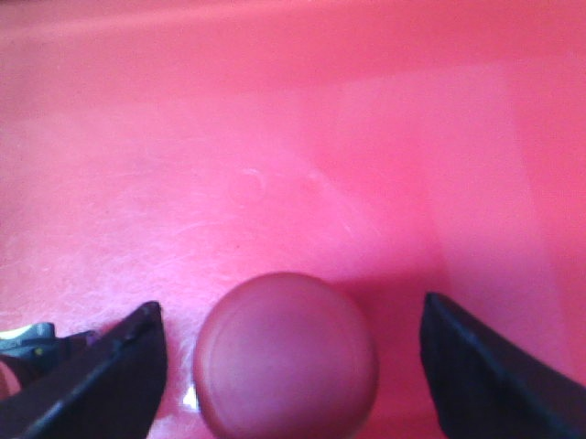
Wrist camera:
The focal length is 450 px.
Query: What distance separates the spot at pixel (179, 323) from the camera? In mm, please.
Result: It's about 167 millimeters away.
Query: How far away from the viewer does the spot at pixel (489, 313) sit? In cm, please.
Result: 16.5 centimeters.
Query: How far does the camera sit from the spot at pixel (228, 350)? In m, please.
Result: I'd say 0.090 meters.
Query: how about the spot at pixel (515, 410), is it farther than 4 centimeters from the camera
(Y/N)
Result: Y
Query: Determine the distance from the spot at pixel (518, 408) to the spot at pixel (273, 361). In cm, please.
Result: About 4.3 centimeters.
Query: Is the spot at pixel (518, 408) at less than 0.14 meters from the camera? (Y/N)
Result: Y
